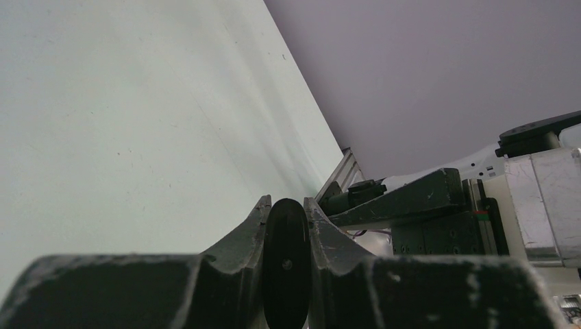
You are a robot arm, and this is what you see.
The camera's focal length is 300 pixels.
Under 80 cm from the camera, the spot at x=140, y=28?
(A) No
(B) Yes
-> B
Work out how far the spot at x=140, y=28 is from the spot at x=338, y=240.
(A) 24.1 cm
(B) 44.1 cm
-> B
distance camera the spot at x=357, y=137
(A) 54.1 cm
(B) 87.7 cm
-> B
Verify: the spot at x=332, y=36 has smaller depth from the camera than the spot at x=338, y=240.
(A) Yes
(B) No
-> B
